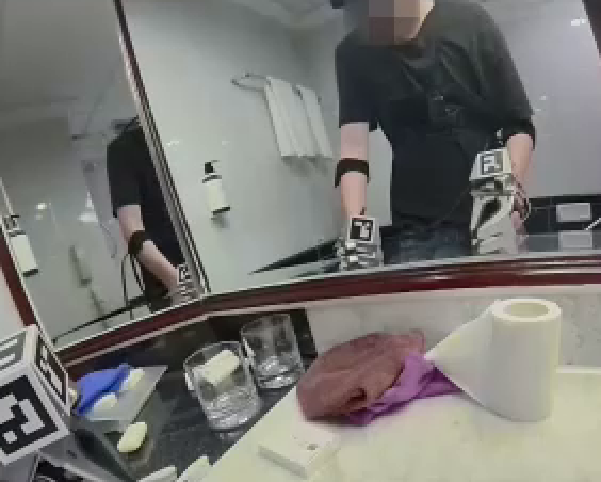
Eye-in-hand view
- From where this photo was taken, how far away is the surface at [553, 453] (cm)?
- about 18.5 cm
- From this vantage point, how far off is the surface at [33, 210] (cm)?
- about 152.1 cm
- Which one is deeper in the image, the surface at [190, 218] or the surface at [322, 169]?
- the surface at [322, 169]
